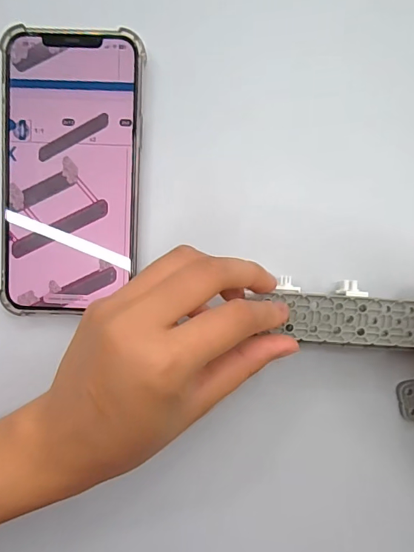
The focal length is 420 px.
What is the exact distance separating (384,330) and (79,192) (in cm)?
18.7

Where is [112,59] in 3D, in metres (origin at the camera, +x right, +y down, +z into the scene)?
(-0.054, -0.123, 0.247)

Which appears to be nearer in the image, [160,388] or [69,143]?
[160,388]

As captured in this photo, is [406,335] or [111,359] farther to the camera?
[406,335]

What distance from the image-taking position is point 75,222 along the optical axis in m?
0.248

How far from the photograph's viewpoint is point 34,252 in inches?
9.75

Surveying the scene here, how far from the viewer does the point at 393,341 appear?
0.757ft

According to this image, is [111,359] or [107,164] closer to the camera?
[111,359]

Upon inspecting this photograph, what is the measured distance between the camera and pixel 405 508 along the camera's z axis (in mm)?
274

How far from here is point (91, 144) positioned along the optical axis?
248 mm

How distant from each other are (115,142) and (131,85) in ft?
0.109

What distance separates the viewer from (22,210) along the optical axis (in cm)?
24.6

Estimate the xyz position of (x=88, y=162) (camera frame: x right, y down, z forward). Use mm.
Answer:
(-69, -66, 248)

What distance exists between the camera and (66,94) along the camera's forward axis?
0.246m

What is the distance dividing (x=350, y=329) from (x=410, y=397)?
7.5 centimetres

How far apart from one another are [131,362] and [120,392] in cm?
1.4

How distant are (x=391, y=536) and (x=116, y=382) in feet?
0.755

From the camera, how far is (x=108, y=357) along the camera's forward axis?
17.1cm

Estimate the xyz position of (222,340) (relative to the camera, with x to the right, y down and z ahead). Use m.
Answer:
(0.006, 0.027, 0.177)

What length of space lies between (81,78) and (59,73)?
13 millimetres

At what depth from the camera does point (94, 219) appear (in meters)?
0.250
